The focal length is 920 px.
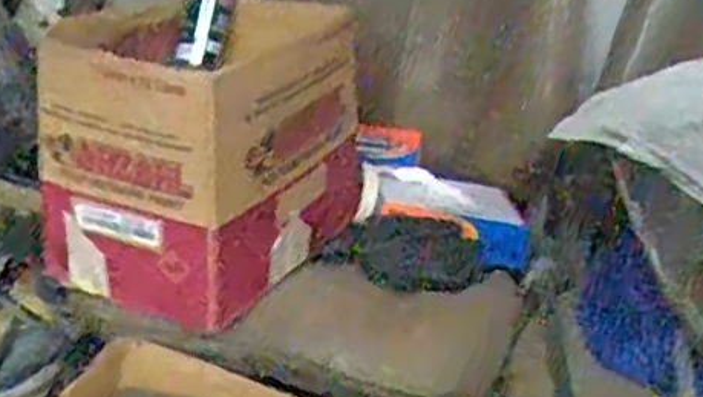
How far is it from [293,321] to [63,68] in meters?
0.350

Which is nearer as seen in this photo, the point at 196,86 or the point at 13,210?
the point at 196,86

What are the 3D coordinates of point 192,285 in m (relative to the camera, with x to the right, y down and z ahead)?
(-0.160, 0.087, 0.922)

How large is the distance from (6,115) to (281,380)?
52.1cm

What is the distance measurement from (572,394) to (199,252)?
1.268ft

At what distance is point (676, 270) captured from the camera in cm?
82.4

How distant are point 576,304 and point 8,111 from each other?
0.746 metres

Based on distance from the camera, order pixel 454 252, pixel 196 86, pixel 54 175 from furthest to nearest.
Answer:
pixel 454 252, pixel 54 175, pixel 196 86

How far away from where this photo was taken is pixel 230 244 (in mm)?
887

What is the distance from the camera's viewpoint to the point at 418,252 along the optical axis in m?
1.130

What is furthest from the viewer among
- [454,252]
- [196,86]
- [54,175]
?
[454,252]

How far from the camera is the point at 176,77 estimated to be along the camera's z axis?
834 mm

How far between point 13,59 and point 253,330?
511 millimetres

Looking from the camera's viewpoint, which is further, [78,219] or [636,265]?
[78,219]

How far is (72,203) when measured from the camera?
3.052 feet

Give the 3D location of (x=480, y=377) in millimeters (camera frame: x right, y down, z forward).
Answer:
(135, 188, 963)

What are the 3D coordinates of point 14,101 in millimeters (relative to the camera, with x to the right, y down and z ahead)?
(-429, -123, 1173)

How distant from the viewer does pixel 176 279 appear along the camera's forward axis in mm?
920

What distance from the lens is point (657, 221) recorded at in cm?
81.9

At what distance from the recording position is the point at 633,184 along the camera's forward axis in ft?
2.691

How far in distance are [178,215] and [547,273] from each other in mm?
465

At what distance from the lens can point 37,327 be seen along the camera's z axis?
1.033 meters

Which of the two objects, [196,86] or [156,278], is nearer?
[196,86]
